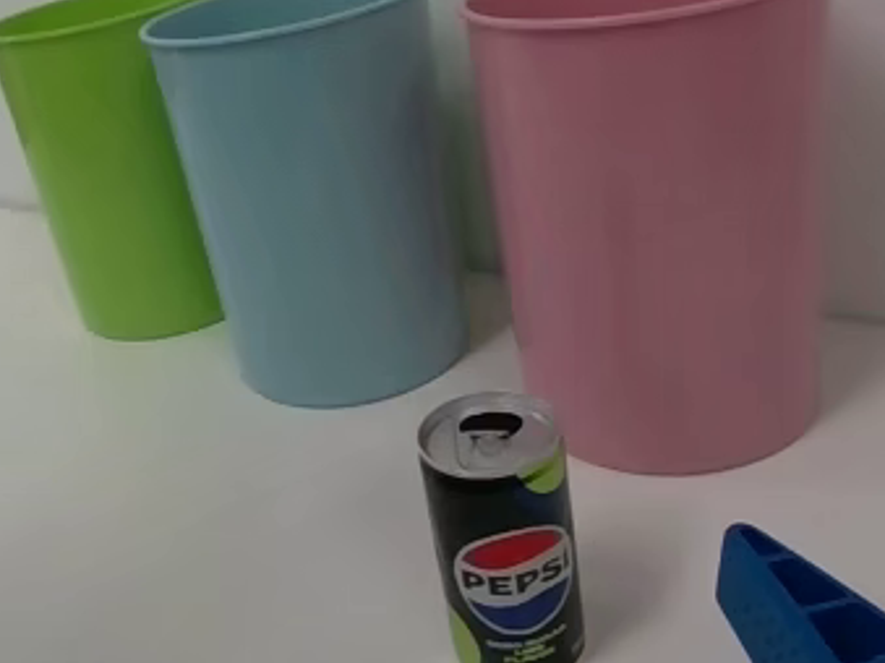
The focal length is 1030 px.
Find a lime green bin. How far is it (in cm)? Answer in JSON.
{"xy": [116, 152], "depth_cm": 66.3}
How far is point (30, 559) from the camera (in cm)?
51.6
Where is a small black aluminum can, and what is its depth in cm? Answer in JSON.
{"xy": [499, 541], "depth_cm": 35.7}
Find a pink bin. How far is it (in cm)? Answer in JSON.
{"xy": [661, 197], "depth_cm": 42.6}
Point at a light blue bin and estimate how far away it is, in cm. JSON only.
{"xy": [311, 181], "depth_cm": 54.0}
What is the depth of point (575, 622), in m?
0.386
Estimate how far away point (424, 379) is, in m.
0.604
